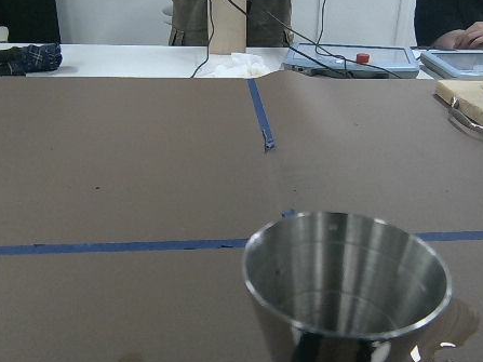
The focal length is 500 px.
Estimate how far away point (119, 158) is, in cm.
44.7
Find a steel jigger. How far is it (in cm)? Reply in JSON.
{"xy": [346, 295], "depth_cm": 14.2}
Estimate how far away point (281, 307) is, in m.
0.14
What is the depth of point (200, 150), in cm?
46.8
